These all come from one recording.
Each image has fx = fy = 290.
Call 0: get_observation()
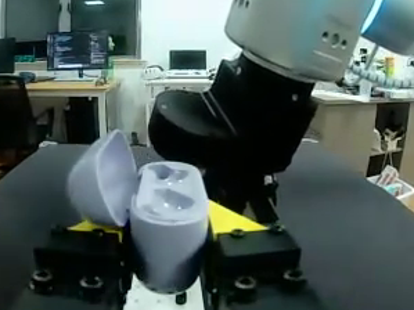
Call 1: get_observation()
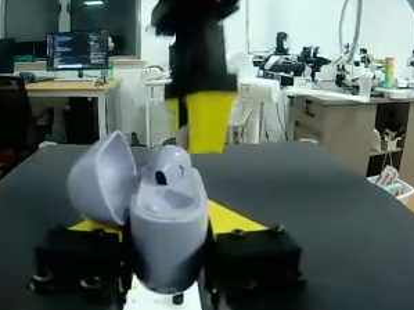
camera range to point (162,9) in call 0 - 2.51 m
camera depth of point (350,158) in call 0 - 1.56 m
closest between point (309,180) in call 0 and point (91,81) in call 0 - point (309,180) in call 0
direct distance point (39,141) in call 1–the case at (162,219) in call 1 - 2.00 m
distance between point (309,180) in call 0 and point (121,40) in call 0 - 2.69 m
